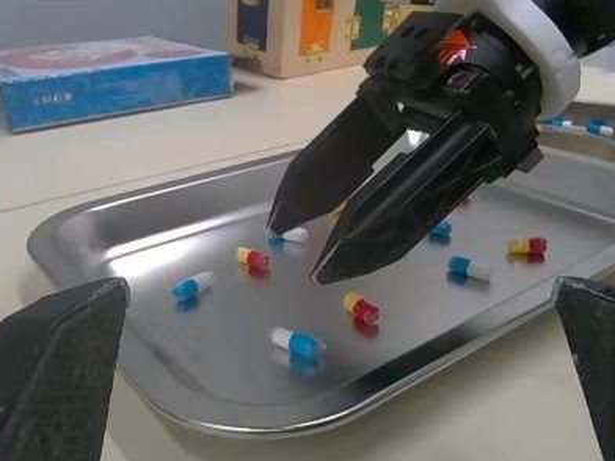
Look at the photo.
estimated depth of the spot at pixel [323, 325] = 25.3 centimetres
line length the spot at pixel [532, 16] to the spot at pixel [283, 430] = 14.4 centimetres
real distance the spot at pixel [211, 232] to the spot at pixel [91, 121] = 29.6 centimetres
